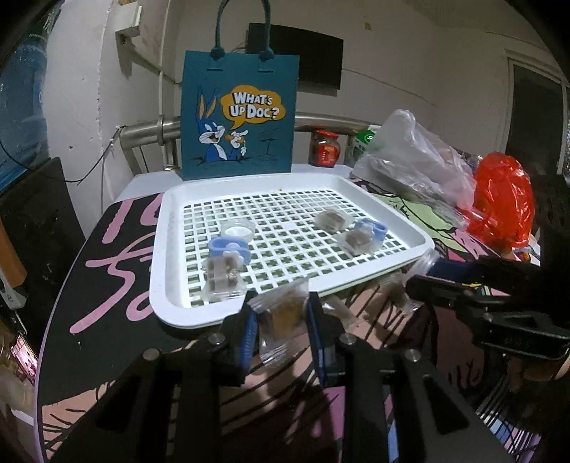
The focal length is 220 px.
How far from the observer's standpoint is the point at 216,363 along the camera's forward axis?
6.7 cm

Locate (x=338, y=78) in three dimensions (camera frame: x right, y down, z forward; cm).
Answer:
(44.8, -128.6, 133.7)

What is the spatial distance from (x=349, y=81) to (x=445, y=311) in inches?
76.46

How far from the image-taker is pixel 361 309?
0.621ft

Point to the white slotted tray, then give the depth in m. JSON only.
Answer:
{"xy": [160, 281], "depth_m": 0.152}

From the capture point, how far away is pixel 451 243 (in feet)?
0.98

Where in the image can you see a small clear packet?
(281,322)

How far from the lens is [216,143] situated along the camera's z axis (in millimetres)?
429

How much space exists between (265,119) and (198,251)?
357 millimetres

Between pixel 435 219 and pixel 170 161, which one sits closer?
pixel 435 219

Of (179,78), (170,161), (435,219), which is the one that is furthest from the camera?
(179,78)

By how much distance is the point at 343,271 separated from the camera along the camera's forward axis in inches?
6.91

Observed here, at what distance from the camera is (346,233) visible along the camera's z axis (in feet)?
0.80

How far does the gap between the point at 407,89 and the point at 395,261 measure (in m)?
2.43

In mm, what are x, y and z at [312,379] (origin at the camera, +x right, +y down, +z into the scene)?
(22, 99, 133)

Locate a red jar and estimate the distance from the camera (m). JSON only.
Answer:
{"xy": [323, 147], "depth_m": 0.549}

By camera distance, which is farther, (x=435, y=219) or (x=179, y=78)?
(x=179, y=78)

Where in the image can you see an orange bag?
(502,199)

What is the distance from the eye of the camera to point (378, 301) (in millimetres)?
198

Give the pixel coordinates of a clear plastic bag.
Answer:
(413, 160)

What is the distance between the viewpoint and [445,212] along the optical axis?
0.36m

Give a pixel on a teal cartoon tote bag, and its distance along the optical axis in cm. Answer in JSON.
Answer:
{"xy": [237, 114], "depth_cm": 41.2}

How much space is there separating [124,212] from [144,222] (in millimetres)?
68
